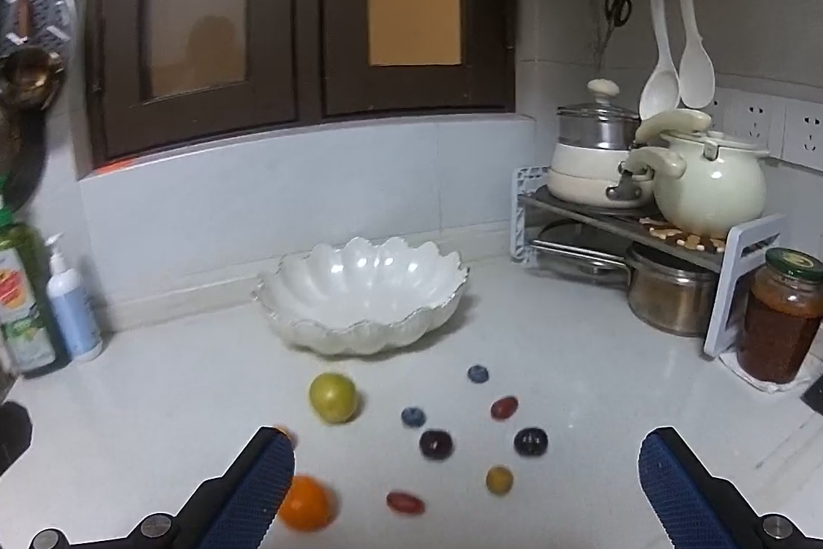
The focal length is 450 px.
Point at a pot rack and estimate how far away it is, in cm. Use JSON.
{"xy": [636, 228], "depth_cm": 56.5}
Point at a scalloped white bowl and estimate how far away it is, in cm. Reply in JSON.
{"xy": [361, 297], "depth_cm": 66.0}
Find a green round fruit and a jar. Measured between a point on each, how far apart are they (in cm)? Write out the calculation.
Green round fruit: at (332, 397), depth ≈ 40.2 cm
Jar: at (782, 316), depth ≈ 41.0 cm
Gap across the image ≈ 47.9 cm
Depth gap = 41.0 − 40.2 = 0.8 cm
Total distance = √(gap across the image² + depth gap²) = √(47.9² + 0.8²) = 47.9 cm
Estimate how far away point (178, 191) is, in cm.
56.1
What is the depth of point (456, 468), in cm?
36.7
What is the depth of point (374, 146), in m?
0.668
